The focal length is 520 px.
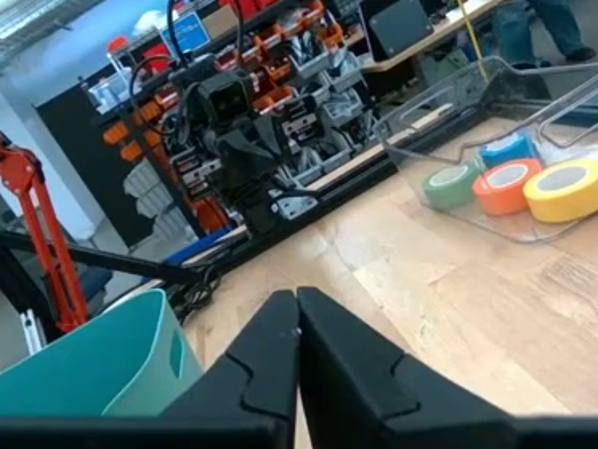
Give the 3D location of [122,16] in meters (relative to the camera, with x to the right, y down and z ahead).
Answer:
(-1.630, -1.918, 4.611)

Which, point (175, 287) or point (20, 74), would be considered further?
point (20, 74)

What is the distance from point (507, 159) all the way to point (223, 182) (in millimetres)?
294

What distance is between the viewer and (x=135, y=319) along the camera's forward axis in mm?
447

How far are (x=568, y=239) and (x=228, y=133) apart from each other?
0.34 m

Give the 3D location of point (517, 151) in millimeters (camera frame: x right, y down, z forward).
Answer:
(198, -67, 498)

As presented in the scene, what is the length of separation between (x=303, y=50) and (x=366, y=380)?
2865mm

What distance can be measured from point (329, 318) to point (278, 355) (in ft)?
0.06

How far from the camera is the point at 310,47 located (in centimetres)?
278.3

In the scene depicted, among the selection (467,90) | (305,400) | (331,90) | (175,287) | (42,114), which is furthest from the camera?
(42,114)

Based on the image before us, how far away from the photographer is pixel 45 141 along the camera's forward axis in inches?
183.50

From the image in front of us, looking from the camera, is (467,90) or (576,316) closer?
(576,316)

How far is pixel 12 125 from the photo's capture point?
179.00 inches

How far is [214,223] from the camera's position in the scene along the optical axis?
9.717 feet

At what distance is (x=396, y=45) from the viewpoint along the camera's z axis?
236.0cm

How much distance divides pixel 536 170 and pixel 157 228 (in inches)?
108.01

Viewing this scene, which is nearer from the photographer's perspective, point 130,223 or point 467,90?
point 467,90

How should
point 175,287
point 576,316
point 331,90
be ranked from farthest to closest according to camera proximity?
point 331,90
point 175,287
point 576,316

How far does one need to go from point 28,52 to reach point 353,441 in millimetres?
5329

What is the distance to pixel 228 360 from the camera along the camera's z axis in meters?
0.07

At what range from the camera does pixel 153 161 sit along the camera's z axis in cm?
285.3

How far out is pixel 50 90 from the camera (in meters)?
4.60

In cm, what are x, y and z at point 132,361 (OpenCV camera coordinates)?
(-15.1, 12.3, 45.4)
